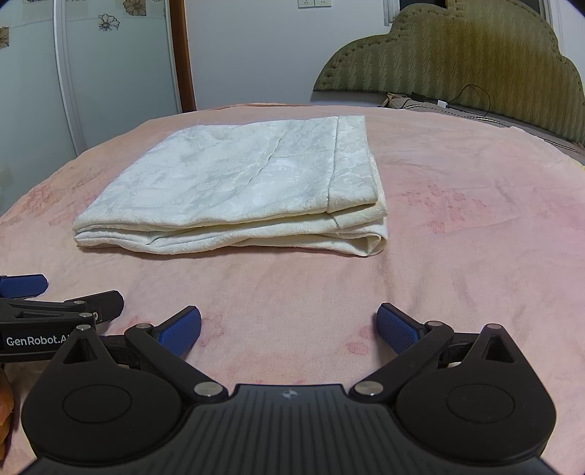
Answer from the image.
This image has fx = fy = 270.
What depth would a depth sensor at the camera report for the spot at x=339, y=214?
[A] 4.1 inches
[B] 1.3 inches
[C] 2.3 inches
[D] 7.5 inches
D
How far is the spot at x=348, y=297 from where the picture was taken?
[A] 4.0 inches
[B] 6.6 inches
B
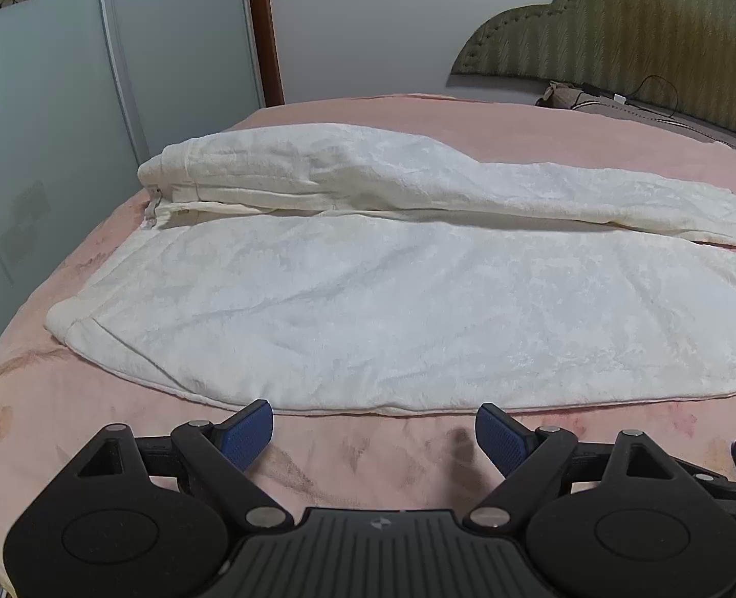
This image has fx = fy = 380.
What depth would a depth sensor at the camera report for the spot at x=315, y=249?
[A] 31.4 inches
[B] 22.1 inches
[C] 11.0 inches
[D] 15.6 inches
C
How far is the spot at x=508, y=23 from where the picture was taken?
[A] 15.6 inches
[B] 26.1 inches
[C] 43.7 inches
C
